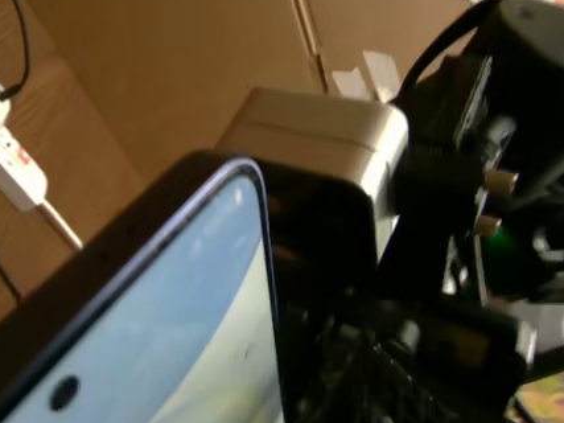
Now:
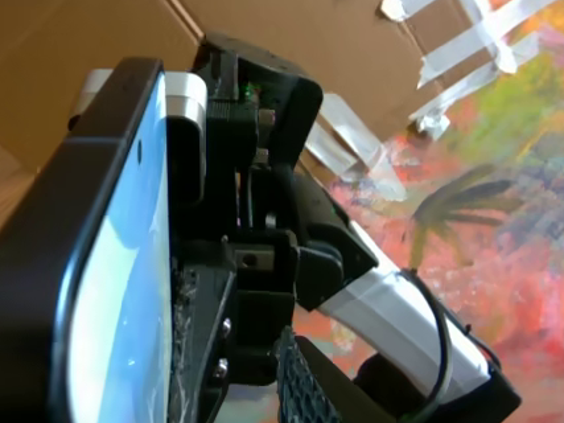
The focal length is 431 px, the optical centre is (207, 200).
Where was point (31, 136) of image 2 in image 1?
[74, 18]
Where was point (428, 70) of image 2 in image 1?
hidden
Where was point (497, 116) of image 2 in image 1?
hidden
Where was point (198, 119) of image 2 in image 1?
moved
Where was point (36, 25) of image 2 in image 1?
out of view
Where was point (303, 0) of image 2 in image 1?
out of view
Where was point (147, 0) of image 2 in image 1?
out of view
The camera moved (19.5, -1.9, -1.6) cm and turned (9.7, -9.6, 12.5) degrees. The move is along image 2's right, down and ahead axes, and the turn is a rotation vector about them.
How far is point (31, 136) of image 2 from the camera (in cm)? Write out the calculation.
Same point in image 1: (74, 18)
Lens distortion: small
With the camera's turn undone = (74, 18) rotated by (-9.7, 9.6, -12.5) degrees = (129, 126)
Shift in x = 129 − 31 = 98 px
Pixels from centre = 129 − 207 = -78 px
Depth = (focal length × move right − pixels from centre × move ahead) ÷ shift = (431 × 19.5 − (-78) × (-1.6)) ÷ 98 = (8404.5 − 124.8) ÷ 98 = 8279.7 ÷ 98 = 84.5 cm
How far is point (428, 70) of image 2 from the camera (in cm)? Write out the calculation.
Same point in image 1: hidden, so can't triangulate
Estimated depth ≈ 83.2 cm
